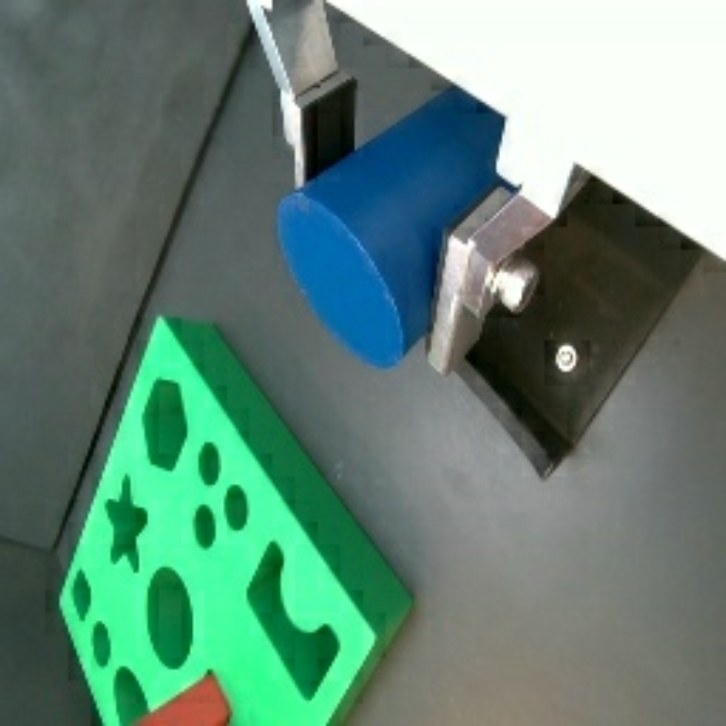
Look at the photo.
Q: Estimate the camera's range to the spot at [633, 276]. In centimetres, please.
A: approx. 21.0 cm
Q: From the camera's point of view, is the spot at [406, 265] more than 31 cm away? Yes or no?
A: no
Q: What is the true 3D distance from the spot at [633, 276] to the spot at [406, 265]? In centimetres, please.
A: approx. 14.6 cm
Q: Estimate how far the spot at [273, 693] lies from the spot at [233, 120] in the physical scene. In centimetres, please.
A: approx. 31.9 cm
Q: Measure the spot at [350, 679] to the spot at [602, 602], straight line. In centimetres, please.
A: approx. 13.1 cm
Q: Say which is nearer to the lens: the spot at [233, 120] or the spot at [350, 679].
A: the spot at [350, 679]
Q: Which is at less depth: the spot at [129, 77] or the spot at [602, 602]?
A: the spot at [602, 602]
